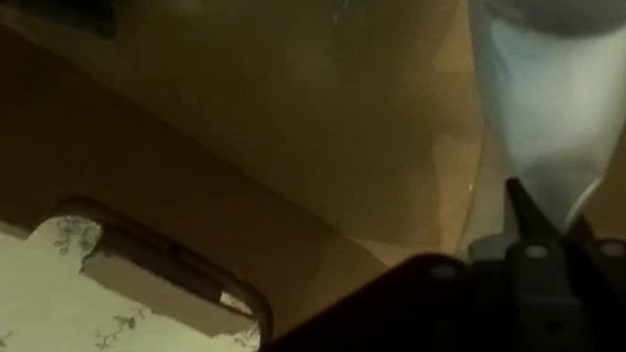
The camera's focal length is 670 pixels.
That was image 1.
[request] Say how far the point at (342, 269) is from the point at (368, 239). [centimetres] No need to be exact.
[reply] 3cm
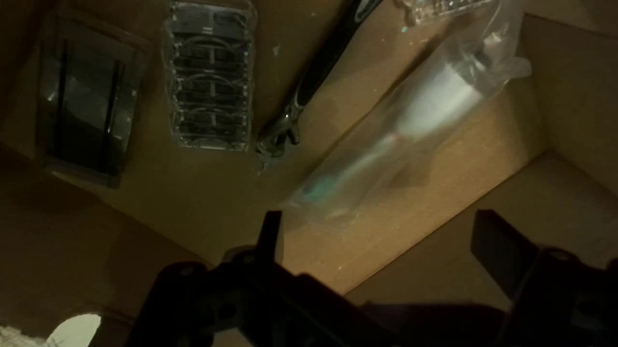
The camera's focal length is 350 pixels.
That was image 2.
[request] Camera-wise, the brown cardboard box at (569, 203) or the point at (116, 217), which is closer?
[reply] the brown cardboard box at (569, 203)
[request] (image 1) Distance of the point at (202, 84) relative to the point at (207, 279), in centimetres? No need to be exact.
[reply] 10cm
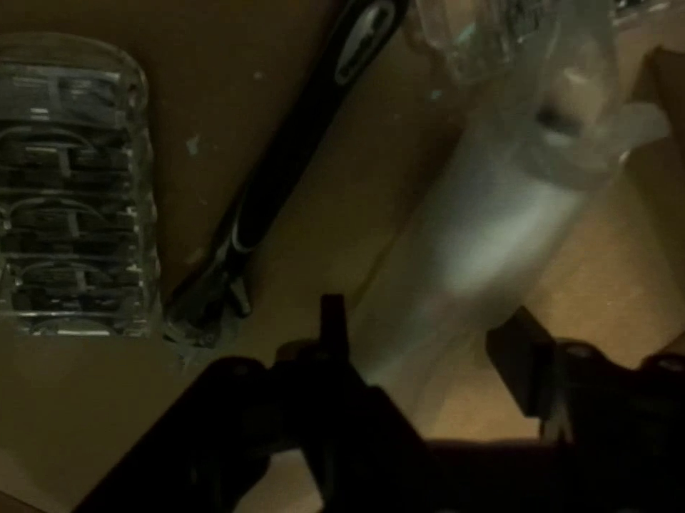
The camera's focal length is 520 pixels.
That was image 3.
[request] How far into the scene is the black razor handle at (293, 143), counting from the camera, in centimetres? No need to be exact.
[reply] 15cm
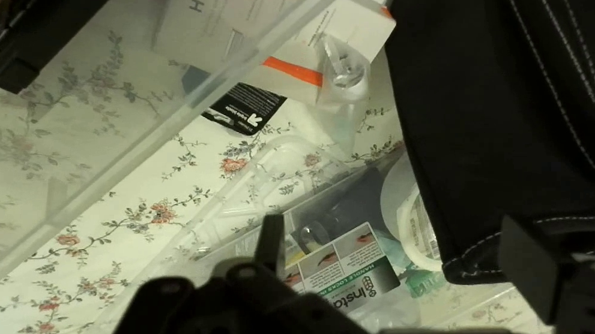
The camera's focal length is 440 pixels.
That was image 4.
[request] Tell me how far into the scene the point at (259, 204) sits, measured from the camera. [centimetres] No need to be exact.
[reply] 62cm
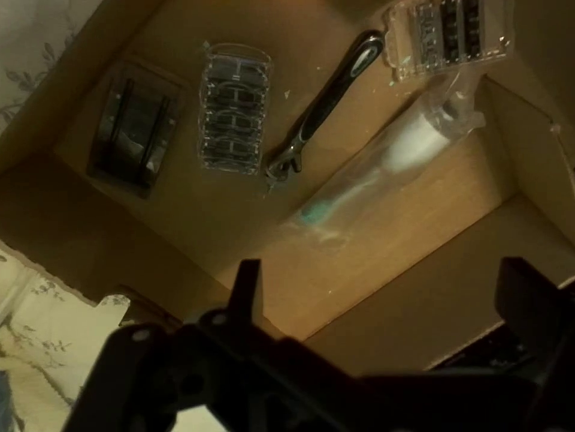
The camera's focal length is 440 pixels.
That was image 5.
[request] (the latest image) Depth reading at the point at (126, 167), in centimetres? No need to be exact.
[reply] 33cm
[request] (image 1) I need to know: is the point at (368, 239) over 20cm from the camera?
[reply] yes
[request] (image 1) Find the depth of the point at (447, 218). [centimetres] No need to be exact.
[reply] 34cm
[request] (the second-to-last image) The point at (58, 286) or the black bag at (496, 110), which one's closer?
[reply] the black bag at (496, 110)
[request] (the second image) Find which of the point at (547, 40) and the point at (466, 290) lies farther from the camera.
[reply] the point at (466, 290)
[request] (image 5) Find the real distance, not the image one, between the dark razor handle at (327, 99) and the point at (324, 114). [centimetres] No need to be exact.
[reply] 1cm
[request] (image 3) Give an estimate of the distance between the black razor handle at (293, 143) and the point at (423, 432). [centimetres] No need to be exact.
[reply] 12cm
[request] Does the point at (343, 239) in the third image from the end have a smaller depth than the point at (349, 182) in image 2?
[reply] yes
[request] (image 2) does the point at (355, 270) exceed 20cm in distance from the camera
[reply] yes
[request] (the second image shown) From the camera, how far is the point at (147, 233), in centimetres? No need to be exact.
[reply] 26cm
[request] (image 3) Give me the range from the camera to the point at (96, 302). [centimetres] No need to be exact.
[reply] 16cm
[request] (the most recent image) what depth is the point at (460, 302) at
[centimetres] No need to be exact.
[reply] 31cm
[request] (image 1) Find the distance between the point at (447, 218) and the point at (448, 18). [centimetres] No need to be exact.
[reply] 11cm
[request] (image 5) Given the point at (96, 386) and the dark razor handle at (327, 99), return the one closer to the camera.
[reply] the point at (96, 386)
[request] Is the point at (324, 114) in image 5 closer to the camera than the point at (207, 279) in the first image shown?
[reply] no
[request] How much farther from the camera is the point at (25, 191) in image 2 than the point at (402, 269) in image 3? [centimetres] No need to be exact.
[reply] 5cm
